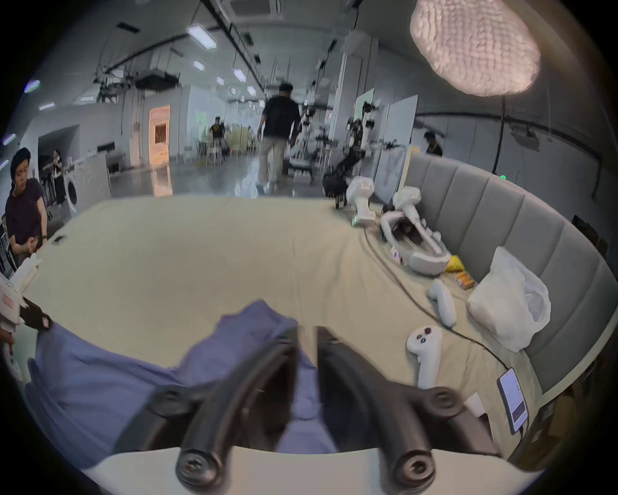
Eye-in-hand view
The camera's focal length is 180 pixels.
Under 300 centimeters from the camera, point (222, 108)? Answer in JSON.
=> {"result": false}
